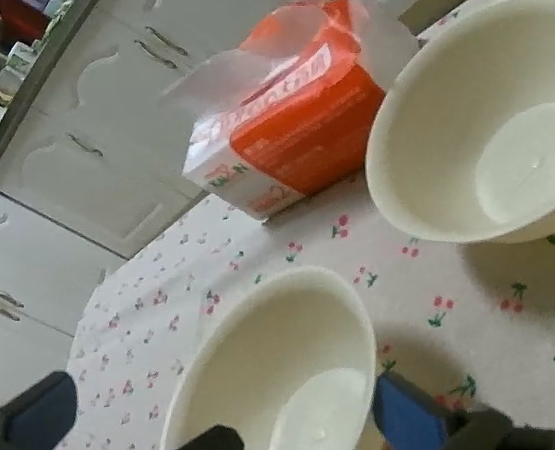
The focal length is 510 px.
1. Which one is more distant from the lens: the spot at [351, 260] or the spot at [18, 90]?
The spot at [18, 90]
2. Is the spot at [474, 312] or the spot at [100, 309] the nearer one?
The spot at [474, 312]
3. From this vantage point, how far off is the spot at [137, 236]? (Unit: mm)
1651 millimeters
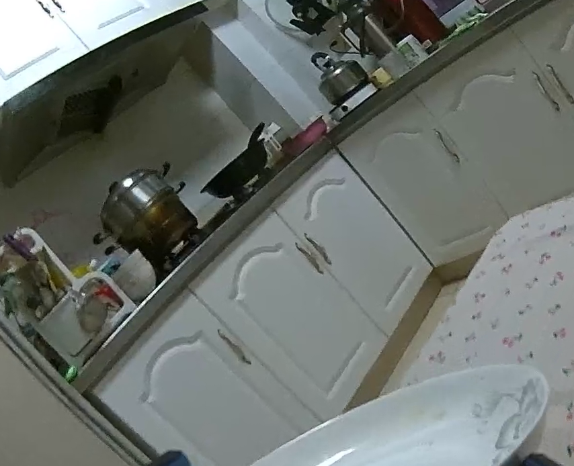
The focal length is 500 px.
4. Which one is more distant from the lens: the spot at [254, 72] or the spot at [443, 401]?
The spot at [254, 72]
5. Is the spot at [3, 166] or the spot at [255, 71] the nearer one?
The spot at [3, 166]
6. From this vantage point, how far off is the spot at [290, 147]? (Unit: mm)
1858 millimeters
